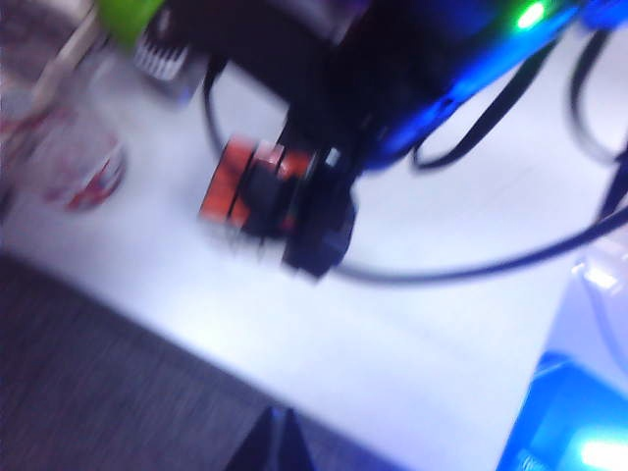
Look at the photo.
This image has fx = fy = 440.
**What's the depth to the cube @ column 236, row 186?
1. 15 cm
2. 28 cm**
2.

**Depth of pixel column 602, row 290 from the viewer?
1. 73 cm
2. 110 cm**
2.

**Compute the depth of pixel column 248, row 139 in camera coordinates.
1. 36 cm
2. 18 cm
3. 74 cm**
1.

**Compute the depth of pixel column 578, row 311 in camera coordinates.
1. 209 cm
2. 109 cm
3. 57 cm
4. 30 cm**
2.

**From the camera, how far is pixel column 230, row 372?
1. 4 cm
2. 31 cm
3. 8 cm
4. 15 cm**
2.

**Can you tell how far pixel column 71, row 178 is from the camera?
1. 9 cm
2. 30 cm
3. 5 cm
4. 16 cm**
2.

